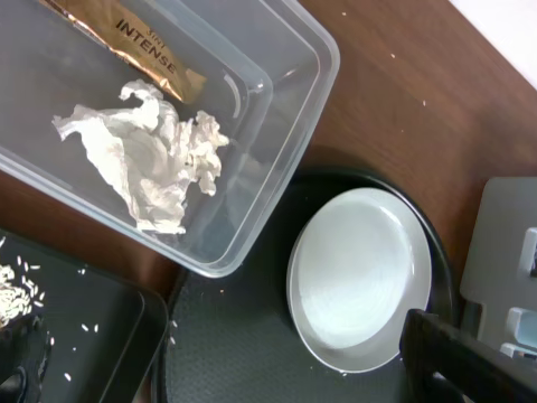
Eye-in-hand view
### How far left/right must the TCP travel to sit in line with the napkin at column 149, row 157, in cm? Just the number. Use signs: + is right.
-5.8

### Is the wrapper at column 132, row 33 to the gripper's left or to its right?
left

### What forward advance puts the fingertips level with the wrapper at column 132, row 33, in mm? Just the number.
226

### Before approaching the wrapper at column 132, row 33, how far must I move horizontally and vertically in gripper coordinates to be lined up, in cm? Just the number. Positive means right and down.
-7.1, -6.7

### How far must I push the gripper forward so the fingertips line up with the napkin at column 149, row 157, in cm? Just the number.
18.4

